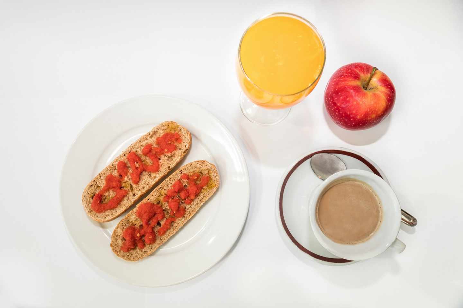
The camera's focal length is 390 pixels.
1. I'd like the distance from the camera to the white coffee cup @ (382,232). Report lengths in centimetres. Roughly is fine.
41
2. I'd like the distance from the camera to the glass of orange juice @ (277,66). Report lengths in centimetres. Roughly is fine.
40
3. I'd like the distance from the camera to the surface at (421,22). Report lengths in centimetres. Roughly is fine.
50
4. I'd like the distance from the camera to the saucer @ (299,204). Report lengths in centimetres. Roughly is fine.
46
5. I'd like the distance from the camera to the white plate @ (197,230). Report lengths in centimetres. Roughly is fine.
47
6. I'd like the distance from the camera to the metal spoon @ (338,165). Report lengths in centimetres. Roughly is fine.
46
